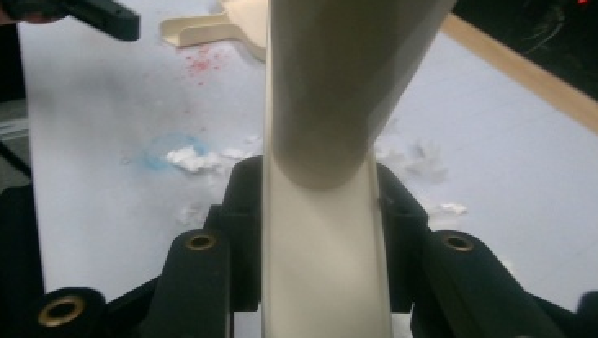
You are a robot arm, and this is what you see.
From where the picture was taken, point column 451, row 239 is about 75 millimeters away.
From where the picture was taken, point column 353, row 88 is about 64 millimeters away.
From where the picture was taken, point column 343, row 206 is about 86 millimeters away.
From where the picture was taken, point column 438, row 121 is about 360 millimeters away.
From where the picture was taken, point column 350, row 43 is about 56 millimeters away.
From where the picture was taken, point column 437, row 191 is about 298 millimeters away.
